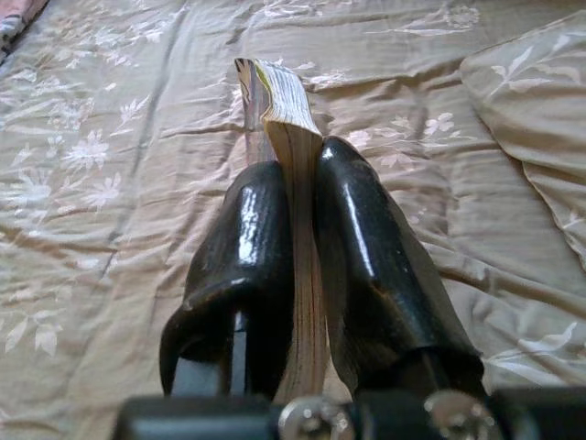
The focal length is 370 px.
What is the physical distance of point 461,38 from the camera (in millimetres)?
595

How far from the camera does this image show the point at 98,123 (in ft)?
2.029

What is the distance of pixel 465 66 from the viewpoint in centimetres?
51.4

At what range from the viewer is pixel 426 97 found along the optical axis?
54.4cm

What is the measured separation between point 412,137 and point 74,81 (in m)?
0.633

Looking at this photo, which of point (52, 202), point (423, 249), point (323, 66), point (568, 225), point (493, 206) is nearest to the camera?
point (423, 249)

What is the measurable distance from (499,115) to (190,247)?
410mm

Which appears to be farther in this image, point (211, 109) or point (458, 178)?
point (211, 109)

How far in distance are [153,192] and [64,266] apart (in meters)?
0.144

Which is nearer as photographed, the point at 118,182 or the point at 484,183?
the point at 484,183

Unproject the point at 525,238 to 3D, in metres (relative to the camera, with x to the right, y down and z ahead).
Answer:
(0.256, 0.024, 0.394)

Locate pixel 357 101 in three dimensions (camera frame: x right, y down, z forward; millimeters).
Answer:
(104, -176, 558)

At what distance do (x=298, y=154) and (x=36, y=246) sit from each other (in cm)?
52.9

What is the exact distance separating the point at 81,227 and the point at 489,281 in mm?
506

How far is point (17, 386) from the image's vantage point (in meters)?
0.384

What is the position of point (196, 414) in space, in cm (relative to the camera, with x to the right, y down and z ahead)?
(-1.3, 2.8, 5.1)

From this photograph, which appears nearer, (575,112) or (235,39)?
(575,112)

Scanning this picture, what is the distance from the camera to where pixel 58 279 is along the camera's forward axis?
0.453m

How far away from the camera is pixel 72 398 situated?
37.1 centimetres

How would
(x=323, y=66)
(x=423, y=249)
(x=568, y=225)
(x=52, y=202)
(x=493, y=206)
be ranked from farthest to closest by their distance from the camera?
1. (x=323, y=66)
2. (x=52, y=202)
3. (x=493, y=206)
4. (x=568, y=225)
5. (x=423, y=249)

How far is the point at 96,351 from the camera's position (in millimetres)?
394

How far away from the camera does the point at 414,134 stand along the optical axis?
1.669 feet

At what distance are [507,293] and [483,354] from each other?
6.9 cm
